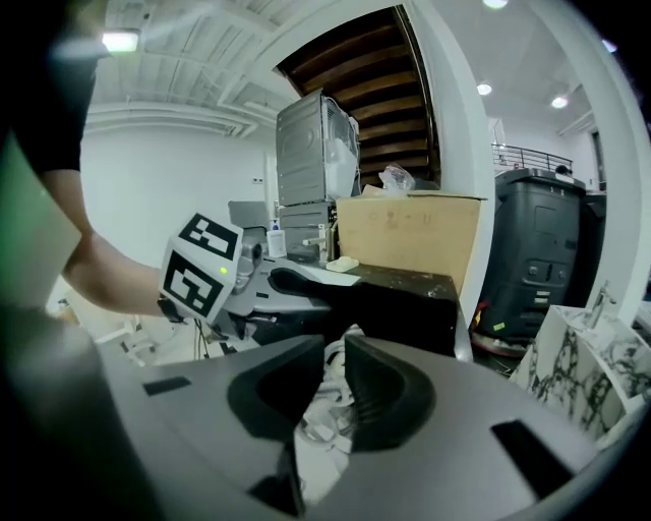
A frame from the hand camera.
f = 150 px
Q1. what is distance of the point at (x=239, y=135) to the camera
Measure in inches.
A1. Approximately 75.9 inches.

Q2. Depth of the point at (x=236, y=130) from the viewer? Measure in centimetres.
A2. 178.5 centimetres from the camera.

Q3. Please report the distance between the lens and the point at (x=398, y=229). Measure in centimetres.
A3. The depth is 50.5 centimetres.

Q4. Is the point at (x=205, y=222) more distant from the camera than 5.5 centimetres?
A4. Yes

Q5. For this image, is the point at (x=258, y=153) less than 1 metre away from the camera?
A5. No

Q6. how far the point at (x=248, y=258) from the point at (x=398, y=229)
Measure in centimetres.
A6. Estimated: 48.7 centimetres.

